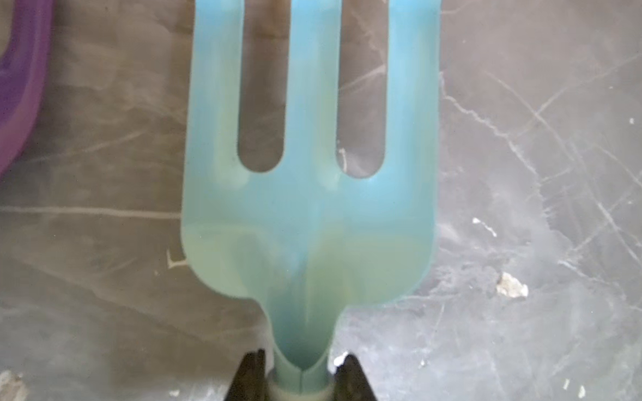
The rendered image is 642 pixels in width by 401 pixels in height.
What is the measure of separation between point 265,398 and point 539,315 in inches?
4.90

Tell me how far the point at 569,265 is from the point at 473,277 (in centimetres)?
4.7

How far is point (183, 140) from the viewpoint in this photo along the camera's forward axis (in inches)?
4.08

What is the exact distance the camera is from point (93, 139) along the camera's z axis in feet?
0.314

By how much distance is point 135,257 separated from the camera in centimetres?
10.3

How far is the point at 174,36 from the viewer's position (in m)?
0.099

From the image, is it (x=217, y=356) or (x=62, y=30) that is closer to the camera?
(x=62, y=30)

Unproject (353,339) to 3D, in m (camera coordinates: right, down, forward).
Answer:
(0.011, 0.044, 0.130)

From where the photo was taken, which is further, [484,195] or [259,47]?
[484,195]

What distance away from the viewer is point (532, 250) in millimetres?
152

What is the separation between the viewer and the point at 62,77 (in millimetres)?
91

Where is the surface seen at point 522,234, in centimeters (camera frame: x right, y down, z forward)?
(7.7, 1.1, 15.0)

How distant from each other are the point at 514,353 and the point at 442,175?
7.4cm

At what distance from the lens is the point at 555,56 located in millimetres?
147

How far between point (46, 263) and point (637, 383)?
237mm

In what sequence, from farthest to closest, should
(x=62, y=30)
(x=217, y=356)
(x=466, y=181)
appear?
1. (x=466, y=181)
2. (x=217, y=356)
3. (x=62, y=30)

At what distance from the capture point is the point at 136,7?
0.312ft

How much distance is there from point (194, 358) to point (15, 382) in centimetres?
4.7

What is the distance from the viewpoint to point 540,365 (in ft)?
0.524

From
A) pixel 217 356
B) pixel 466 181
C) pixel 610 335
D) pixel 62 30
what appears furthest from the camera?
pixel 610 335

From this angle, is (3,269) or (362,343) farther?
(362,343)

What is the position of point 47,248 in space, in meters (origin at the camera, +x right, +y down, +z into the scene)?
(-0.075, 0.012, 0.095)

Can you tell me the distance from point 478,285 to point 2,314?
15.2cm
